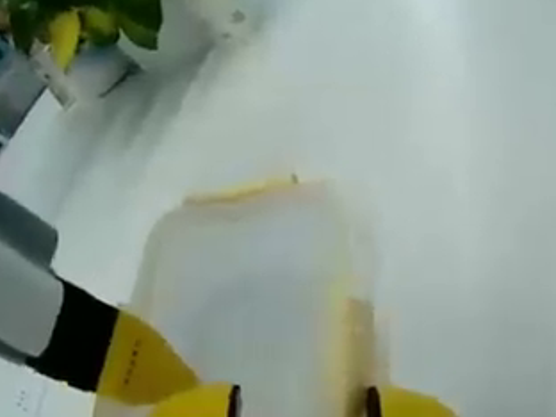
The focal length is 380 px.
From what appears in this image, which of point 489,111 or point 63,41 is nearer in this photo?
point 489,111

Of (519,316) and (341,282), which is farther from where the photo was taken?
(341,282)

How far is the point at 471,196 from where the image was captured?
201 mm

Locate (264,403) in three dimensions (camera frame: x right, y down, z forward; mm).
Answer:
(-8, 99, 174)

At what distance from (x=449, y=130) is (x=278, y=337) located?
0.174m

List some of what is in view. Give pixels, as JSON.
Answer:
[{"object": "clear plastic container", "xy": [266, 307]}]

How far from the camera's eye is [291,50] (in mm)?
377

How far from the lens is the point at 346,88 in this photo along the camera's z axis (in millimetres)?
302

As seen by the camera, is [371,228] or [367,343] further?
[371,228]

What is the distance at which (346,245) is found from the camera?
22.0 cm

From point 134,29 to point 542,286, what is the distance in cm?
41.0

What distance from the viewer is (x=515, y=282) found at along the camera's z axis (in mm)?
163

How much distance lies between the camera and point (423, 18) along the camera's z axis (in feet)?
1.051

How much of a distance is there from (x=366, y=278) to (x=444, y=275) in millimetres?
44

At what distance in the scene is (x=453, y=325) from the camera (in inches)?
6.59

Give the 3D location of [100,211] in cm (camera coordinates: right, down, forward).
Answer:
(-18.5, 0.2, 36.2)

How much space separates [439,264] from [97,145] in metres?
0.440

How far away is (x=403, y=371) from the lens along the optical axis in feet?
0.543
